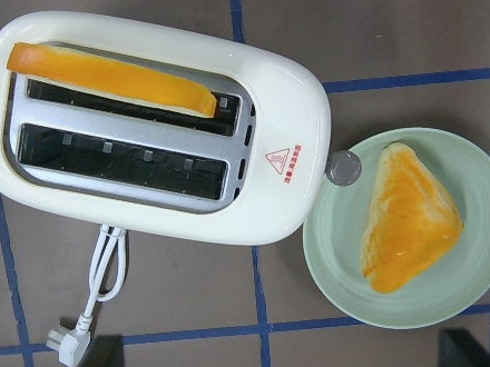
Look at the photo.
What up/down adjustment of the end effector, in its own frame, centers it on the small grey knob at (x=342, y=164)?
0.032 metres up
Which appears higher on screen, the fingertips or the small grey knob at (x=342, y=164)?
the small grey knob at (x=342, y=164)
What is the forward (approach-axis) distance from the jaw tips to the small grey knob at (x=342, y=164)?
0.189 metres
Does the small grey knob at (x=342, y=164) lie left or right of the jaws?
right
